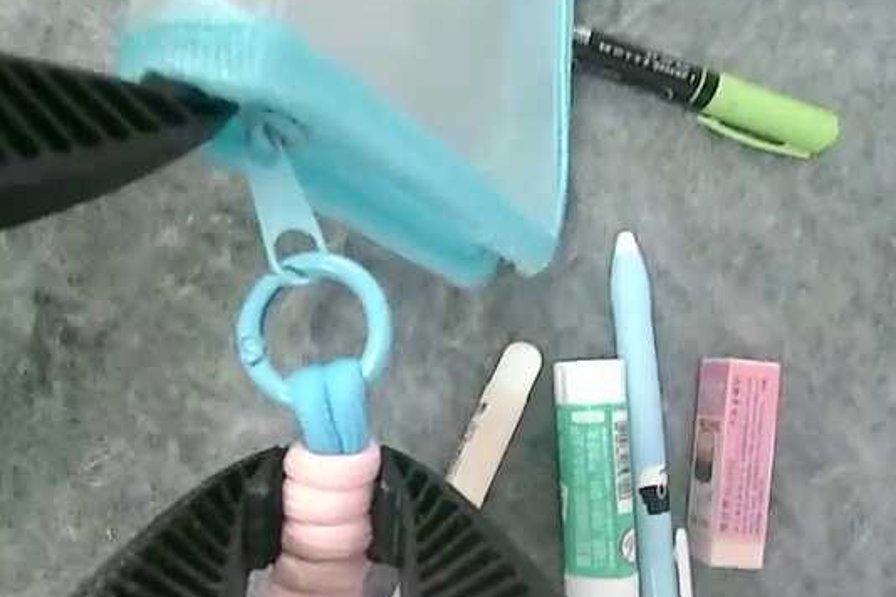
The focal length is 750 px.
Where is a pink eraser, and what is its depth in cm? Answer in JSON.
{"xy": [735, 463], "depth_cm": 22.0}
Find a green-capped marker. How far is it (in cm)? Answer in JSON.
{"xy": [707, 93], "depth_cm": 23.1}
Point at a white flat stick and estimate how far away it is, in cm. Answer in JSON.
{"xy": [489, 423], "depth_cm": 21.9}
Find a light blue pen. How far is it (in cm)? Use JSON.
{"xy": [648, 473], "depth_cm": 21.9}
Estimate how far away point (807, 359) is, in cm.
23.7
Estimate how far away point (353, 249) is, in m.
0.222
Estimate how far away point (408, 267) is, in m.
0.224
